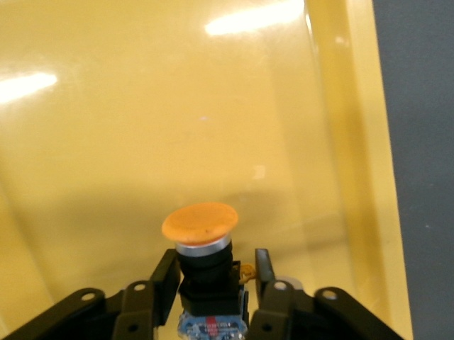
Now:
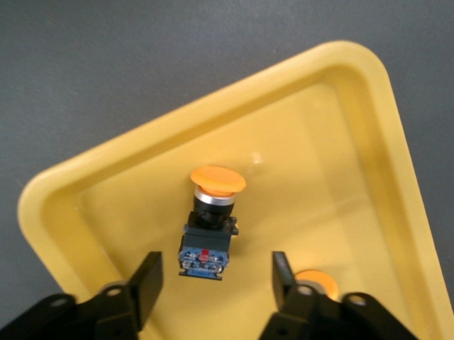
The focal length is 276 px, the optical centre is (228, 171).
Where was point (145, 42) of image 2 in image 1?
out of view
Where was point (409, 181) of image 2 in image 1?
[376, 67]
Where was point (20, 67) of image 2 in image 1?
out of view
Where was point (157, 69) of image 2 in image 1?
out of view
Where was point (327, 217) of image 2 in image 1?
[269, 117]
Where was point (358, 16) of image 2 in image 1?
out of view
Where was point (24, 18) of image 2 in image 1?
out of view
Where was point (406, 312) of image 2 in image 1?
[353, 270]
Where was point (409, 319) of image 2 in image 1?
[356, 280]
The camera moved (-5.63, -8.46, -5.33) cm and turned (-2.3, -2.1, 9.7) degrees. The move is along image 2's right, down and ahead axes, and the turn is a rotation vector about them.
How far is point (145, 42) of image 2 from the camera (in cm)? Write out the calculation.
Match in image 1: out of view, so can't triangulate
Estimated depth: about 19.1 cm
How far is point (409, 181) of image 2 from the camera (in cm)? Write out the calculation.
Match in image 1: (376, 67)
Lens distortion: small
With the camera's turn undone = (376, 67) rotated by (2.3, 2.1, -9.7) degrees = (371, 27)
Disparity in y = 27 - 181 = -154 px
Pixels from centre = 27 - 171 = -144 px
Depth = (focal length * move down - pixels from centre * move ahead) / disparity = (276 * (-8.46) - (-144) * (-5.33)) / (-154) = (-2334.96 - 767.52) / (-154) = -3102.48 / (-154) = 20.1 cm
